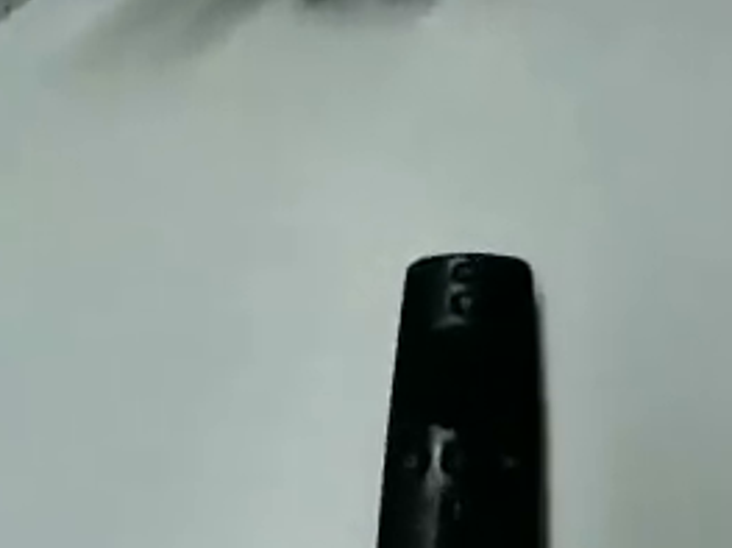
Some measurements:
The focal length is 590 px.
Question: What distance separates point (619, 274) from the camera? Use cm. No need to be exact.
Answer: It's 18 cm away.

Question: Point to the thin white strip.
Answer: I don't see a thin white strip.

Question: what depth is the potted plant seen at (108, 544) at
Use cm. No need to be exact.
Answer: The camera can't see the potted plant from here.

Question: Locate a remote and estimate the distance from the camera (cm).
Answer: (457, 541), 11 cm

